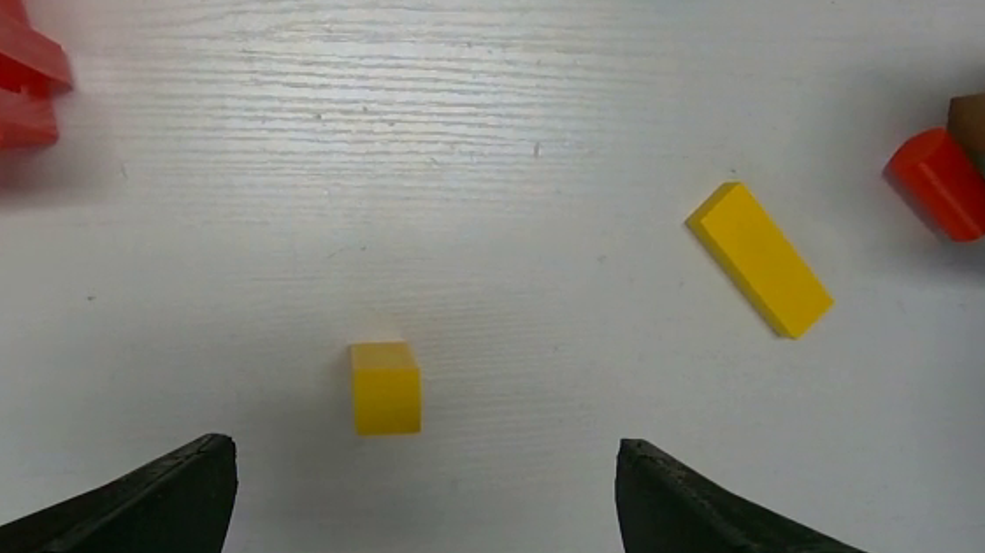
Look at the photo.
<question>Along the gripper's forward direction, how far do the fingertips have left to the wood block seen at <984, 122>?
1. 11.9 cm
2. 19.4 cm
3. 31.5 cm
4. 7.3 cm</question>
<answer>2. 19.4 cm</answer>
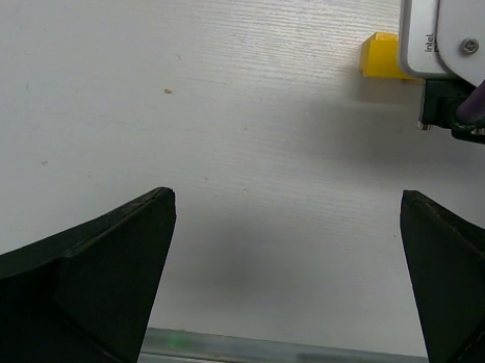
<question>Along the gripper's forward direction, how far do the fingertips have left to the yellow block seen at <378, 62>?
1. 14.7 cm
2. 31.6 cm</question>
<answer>1. 14.7 cm</answer>
